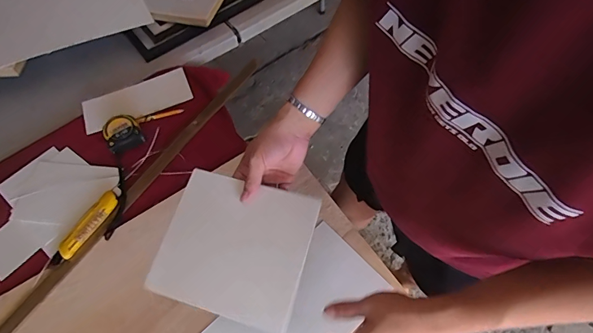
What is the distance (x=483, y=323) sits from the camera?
364 millimetres

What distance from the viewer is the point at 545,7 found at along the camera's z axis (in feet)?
0.668

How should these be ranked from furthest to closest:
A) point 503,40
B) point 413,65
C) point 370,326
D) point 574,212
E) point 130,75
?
point 130,75
point 370,326
point 413,65
point 574,212
point 503,40

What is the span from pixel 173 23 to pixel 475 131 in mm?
807

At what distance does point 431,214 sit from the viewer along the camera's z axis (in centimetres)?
42.2

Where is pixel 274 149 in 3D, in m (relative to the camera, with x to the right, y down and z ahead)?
(-0.030, -0.022, 0.518)

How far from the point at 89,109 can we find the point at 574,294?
0.842m

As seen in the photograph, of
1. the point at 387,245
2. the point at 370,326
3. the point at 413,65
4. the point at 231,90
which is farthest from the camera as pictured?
the point at 387,245

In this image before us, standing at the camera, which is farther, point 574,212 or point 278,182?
point 278,182

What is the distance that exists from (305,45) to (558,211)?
5.728 feet

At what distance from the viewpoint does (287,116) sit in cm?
51.8

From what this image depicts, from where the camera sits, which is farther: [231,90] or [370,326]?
[231,90]

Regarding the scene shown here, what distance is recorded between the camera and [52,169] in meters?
0.733

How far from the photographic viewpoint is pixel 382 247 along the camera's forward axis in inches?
54.43

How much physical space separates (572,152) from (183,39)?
85.6 cm

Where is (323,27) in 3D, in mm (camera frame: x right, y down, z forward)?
(142, -723, 2005)

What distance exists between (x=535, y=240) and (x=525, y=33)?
178 millimetres

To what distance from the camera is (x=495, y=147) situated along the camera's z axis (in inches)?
12.06

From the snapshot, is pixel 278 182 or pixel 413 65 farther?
pixel 278 182

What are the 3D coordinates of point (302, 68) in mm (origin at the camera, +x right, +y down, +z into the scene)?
(27, -457, 1789)

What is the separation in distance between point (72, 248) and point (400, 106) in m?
0.575

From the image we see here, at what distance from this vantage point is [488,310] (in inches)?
14.44

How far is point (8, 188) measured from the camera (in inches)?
28.09
